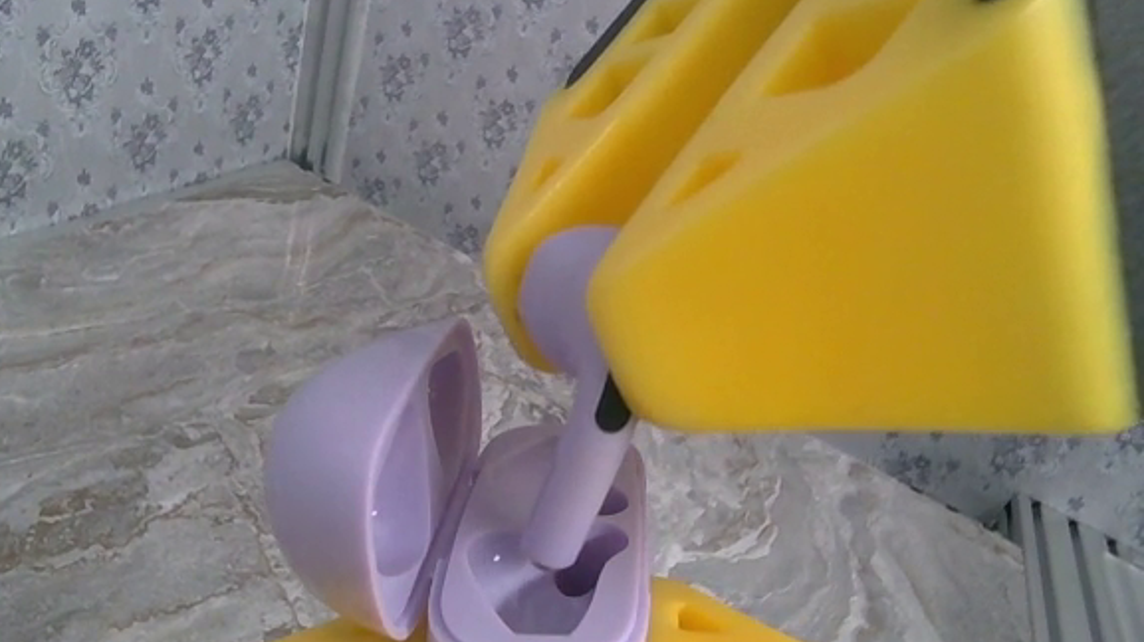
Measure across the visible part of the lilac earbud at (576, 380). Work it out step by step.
Physical size ≈ 3.1 cm
Edges: (575, 228), (578, 553)
Apparent size = sqrt((578 - 575)^2 + (553 - 228)^2) = 325 px
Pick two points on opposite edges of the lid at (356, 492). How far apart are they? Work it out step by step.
Physical size ≈ 2.9 cm
Edges: (319, 597), (417, 327)
Apparent size = sqrt((417 - 319)^2 + (597 - 327)^2) = 287 px
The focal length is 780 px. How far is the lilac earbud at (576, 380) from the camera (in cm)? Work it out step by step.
Distance from the camera = focal length * physical size / apparent size = 780 * 3.1 / 325 = 7.4 cm
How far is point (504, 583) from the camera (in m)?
0.08
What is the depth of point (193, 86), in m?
0.65
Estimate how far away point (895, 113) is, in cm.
5.1
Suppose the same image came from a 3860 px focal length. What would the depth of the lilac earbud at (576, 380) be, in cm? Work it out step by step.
Distance from the camera = focal length * physical size / apparent size = 3860 * 3.1 / 325 = 36.8 cm
